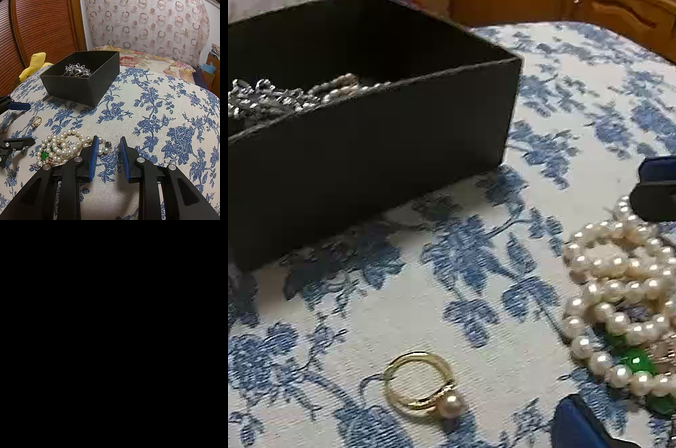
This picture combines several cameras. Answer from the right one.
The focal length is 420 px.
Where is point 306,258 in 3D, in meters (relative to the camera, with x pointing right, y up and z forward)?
(-0.054, -0.012, 0.147)

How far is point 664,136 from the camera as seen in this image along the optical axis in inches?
9.85

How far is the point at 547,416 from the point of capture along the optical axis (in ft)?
0.38

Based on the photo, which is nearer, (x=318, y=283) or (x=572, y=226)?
(x=318, y=283)

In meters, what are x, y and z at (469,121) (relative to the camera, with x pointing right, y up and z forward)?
(0.008, 0.041, 0.163)

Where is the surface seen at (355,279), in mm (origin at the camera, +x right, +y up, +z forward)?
(-34, -19, 143)

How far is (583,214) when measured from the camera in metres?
0.18

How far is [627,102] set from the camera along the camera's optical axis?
0.28 meters

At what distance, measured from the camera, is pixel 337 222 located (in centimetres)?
15.2

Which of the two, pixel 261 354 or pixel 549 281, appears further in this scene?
pixel 549 281

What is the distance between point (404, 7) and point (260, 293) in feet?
0.54

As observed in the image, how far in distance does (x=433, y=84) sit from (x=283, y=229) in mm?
73

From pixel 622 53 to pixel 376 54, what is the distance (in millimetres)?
258

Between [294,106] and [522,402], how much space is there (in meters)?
0.16

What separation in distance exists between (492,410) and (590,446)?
0.118 feet

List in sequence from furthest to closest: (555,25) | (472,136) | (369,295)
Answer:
(555,25) → (472,136) → (369,295)

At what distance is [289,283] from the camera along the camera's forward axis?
138 mm

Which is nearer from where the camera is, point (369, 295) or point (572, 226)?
point (369, 295)

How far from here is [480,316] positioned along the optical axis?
0.14 metres

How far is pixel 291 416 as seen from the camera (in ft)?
0.34

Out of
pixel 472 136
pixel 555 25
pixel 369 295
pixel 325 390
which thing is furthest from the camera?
pixel 555 25

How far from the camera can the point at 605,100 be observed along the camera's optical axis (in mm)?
273

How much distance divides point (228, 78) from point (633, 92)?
11.12 inches
